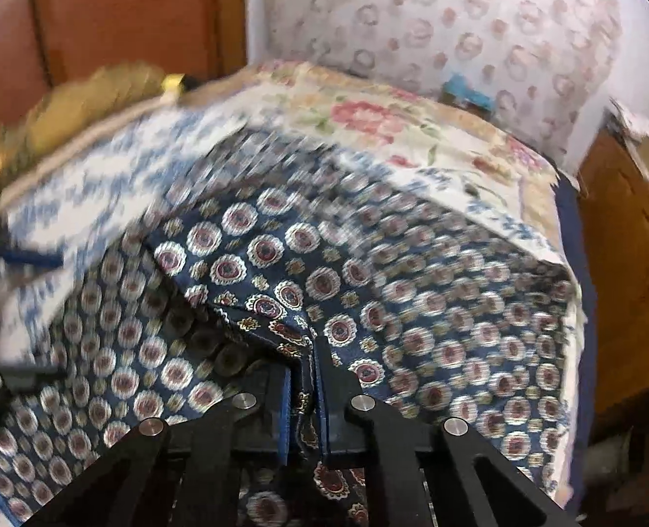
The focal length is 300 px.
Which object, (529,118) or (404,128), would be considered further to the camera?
(529,118)

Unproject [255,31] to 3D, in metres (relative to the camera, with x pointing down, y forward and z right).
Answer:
(-1.666, 1.654, -0.453)

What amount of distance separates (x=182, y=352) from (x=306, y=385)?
0.071 meters

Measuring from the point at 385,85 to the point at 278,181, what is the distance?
122.7cm

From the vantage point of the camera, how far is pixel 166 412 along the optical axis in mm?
115

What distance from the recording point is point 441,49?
53.36 inches

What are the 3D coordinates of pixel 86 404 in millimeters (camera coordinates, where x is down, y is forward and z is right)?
(75, 110, -123)

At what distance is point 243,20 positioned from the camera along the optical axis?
152.6cm

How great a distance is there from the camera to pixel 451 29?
48.70 inches

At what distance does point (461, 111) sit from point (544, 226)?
0.637 m

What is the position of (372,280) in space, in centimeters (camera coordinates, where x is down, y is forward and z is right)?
(0.9, 16.5, 2.6)

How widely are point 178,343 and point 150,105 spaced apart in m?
0.337

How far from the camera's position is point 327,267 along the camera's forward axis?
0.155m

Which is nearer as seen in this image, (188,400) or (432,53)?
(188,400)

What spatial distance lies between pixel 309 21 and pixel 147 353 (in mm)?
2126

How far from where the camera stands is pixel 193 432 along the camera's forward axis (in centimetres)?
6.2

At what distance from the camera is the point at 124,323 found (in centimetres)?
13.5

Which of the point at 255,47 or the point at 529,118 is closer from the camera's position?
the point at 529,118

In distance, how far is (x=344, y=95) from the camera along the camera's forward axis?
1.030 meters

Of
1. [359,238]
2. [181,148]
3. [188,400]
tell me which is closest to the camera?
[188,400]

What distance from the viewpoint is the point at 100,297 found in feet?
0.461

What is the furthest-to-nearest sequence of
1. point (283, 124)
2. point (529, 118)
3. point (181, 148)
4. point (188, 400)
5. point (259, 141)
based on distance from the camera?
point (529, 118), point (283, 124), point (181, 148), point (259, 141), point (188, 400)

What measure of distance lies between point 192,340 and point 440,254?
15.3 centimetres
